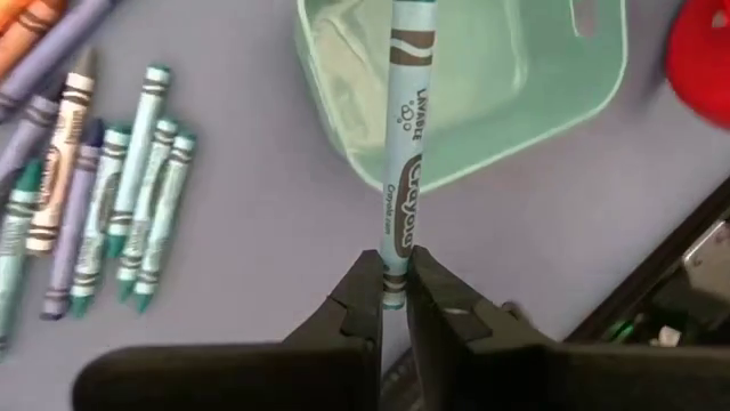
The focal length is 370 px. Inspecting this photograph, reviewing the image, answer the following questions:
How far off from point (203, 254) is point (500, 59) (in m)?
0.202

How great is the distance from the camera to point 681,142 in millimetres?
303

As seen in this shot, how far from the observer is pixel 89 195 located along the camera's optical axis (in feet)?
0.549

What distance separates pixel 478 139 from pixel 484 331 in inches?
5.88

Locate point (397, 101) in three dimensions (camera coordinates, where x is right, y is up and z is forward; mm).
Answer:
(7, 22, 79)

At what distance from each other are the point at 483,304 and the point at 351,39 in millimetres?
163

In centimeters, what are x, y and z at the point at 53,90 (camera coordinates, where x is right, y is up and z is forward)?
(-13.1, 4.8, 15.5)

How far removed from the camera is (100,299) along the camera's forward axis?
0.579 feet

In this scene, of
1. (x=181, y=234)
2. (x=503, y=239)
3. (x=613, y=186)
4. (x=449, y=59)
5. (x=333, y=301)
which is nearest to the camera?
(x=333, y=301)

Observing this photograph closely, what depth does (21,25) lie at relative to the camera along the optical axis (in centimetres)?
14.4

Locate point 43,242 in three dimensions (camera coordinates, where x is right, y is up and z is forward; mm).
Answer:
(-139, -17, 160)

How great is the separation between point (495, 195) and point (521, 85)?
2.80 inches

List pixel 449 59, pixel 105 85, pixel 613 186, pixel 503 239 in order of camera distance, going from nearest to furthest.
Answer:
pixel 105 85, pixel 449 59, pixel 503 239, pixel 613 186

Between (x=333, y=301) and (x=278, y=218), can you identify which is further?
(x=278, y=218)

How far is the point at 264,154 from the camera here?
7.46 inches

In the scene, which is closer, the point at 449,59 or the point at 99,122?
the point at 99,122

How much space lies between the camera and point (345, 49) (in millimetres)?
192

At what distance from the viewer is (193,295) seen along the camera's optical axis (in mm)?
191

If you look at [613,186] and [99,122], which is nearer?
[99,122]

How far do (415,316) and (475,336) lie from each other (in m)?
0.031

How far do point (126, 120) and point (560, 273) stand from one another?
0.297 metres

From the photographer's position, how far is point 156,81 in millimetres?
163

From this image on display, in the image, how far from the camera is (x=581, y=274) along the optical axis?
0.953ft
